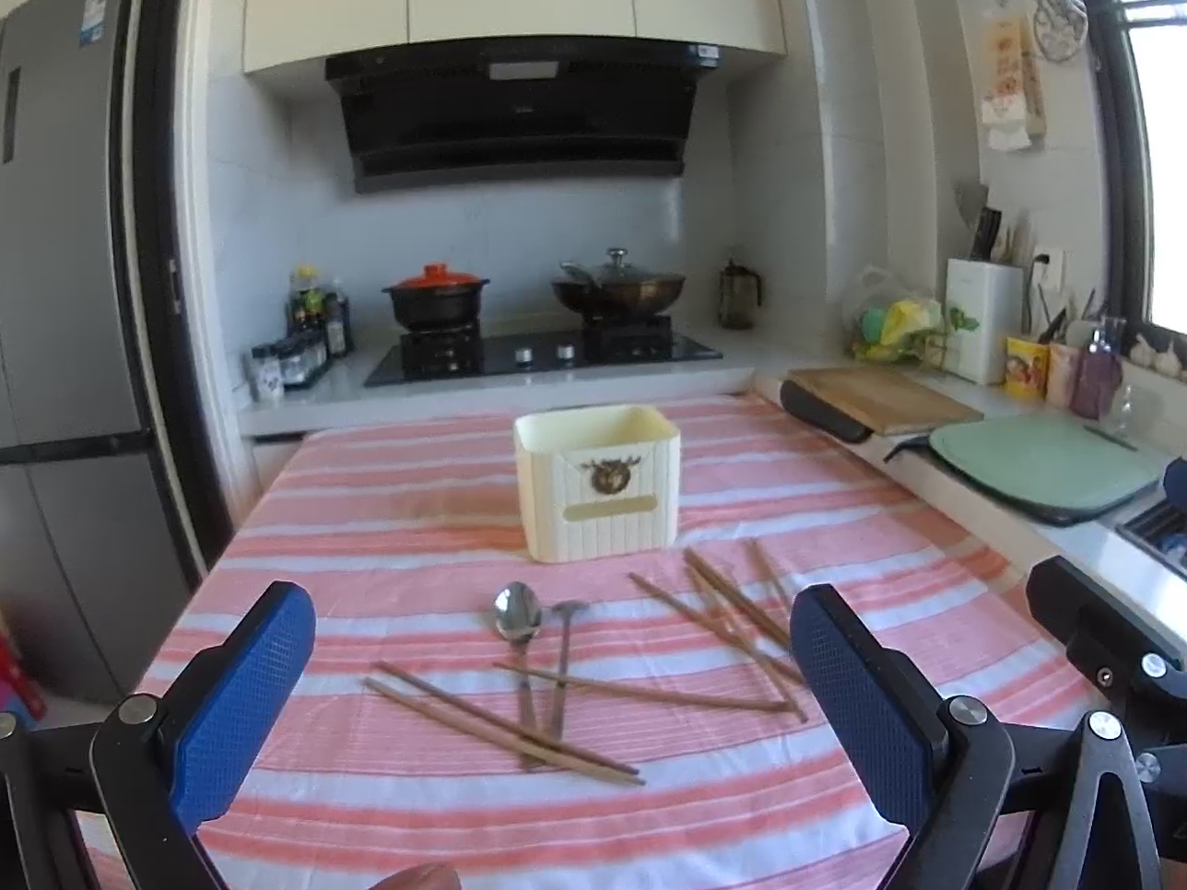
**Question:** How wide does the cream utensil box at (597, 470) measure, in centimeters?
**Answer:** 16.2 cm

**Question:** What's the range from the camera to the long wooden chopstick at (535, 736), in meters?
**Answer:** 0.358 m

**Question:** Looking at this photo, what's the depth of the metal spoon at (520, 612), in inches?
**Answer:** 19.0 in

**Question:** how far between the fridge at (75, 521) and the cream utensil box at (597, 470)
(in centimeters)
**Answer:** 121.0 cm

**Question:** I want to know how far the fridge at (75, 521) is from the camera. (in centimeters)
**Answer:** 94.9 cm

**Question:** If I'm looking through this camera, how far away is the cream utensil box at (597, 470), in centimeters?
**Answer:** 54.9 cm

